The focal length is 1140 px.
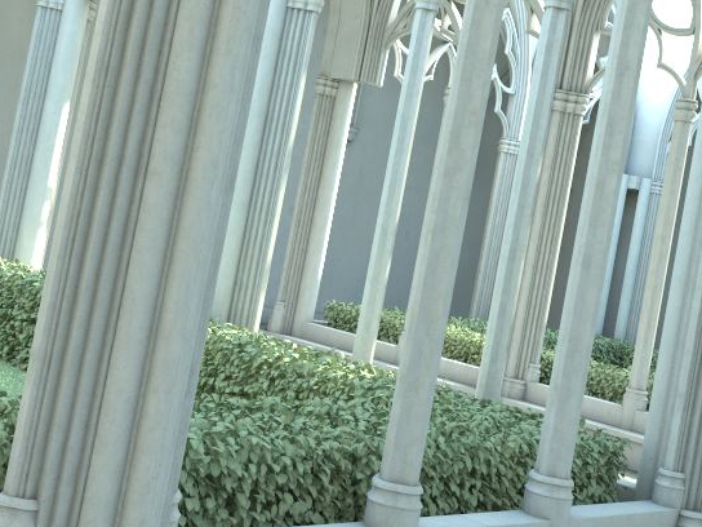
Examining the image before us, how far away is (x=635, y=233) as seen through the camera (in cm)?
2211

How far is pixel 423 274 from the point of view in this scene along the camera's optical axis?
17.0ft

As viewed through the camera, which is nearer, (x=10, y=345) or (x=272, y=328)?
(x=10, y=345)

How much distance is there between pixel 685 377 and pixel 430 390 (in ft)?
8.55

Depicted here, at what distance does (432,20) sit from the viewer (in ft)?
30.6

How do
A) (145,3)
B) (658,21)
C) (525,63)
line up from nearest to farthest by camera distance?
1. (145,3)
2. (658,21)
3. (525,63)

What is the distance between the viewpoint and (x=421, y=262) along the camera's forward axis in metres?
5.21

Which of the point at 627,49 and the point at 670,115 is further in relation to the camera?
the point at 670,115

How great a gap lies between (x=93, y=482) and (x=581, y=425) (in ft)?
14.1

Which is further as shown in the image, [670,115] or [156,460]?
[670,115]

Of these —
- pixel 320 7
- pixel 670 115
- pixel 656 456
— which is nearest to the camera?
pixel 656 456

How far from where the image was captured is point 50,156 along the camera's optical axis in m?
12.9

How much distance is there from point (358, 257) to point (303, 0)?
13.5 metres

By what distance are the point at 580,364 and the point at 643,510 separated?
1285 mm

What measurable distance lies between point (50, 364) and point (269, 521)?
1.94m

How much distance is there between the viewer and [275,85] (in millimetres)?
10305

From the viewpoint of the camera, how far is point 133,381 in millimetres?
3835

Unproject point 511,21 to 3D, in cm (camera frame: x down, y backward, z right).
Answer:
(-410, -1922, 273)

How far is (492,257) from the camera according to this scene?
19710 mm

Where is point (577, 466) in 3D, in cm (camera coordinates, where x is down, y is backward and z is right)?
(123, -709, 138)

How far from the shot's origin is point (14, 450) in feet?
12.5

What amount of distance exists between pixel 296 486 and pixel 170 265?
1.84 metres

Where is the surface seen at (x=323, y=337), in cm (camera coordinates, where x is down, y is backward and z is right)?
(102, -1601, -39)
